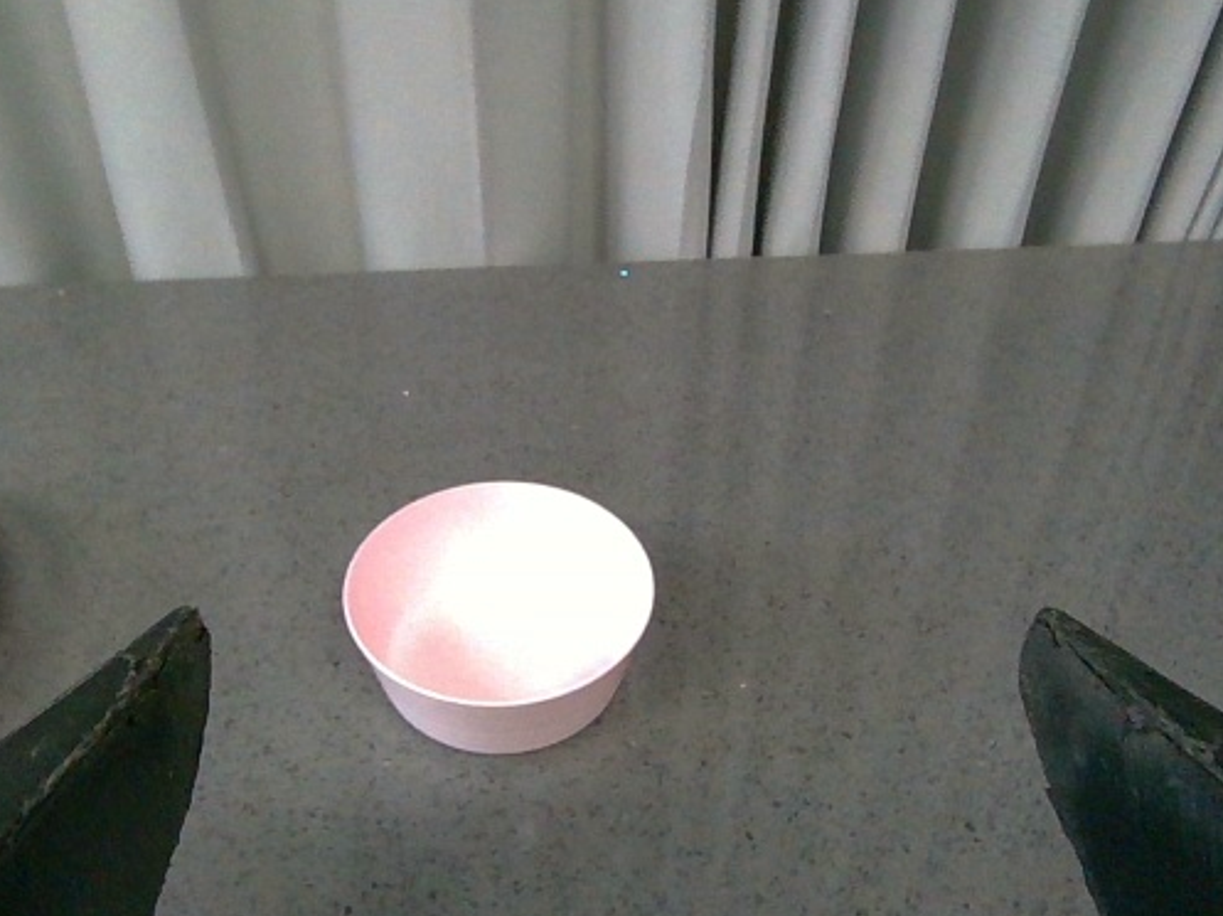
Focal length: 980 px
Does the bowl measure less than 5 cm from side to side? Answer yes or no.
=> No.
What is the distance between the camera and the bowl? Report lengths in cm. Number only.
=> 42.7
